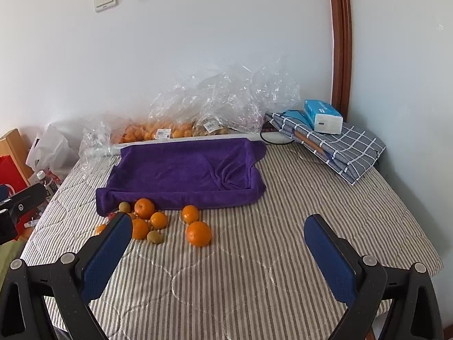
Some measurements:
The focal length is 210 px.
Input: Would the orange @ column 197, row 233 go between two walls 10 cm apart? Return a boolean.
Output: true
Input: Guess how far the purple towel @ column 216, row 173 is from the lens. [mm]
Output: 480 mm
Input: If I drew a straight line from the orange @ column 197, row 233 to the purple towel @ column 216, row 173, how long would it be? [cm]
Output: 18.1 cm
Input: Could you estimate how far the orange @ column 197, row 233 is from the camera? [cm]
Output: 32.4 cm
